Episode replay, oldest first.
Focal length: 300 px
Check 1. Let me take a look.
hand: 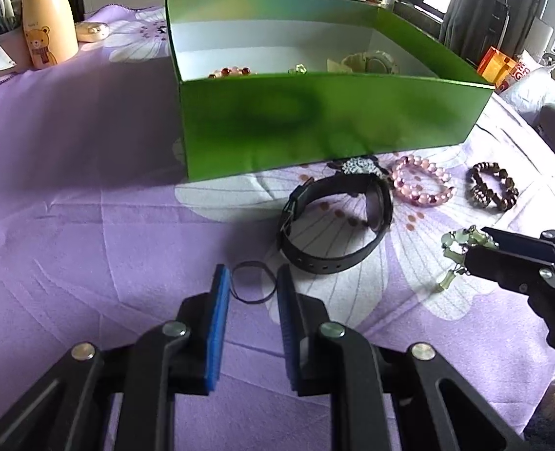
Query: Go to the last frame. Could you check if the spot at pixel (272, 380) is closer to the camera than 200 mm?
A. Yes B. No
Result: A. Yes
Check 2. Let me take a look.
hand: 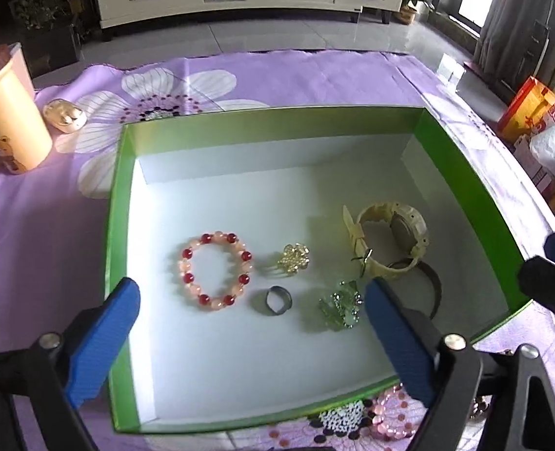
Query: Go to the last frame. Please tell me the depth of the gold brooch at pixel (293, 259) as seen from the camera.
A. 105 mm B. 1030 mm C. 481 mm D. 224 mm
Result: D. 224 mm
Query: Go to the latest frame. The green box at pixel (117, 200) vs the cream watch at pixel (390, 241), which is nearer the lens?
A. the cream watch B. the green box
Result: B. the green box
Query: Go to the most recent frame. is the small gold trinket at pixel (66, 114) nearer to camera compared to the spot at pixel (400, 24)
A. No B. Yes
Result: B. Yes
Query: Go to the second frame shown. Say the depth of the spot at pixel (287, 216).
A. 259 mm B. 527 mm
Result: A. 259 mm
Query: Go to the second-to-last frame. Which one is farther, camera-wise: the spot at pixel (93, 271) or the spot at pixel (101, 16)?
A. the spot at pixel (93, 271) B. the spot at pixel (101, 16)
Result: B. the spot at pixel (101, 16)
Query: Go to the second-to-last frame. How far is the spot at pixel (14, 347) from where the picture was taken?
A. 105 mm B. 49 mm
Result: A. 105 mm
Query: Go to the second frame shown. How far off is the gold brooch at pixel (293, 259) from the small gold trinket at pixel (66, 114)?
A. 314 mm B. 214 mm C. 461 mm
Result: A. 314 mm
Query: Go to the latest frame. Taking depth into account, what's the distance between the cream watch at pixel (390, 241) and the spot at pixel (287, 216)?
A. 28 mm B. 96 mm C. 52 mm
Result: B. 96 mm
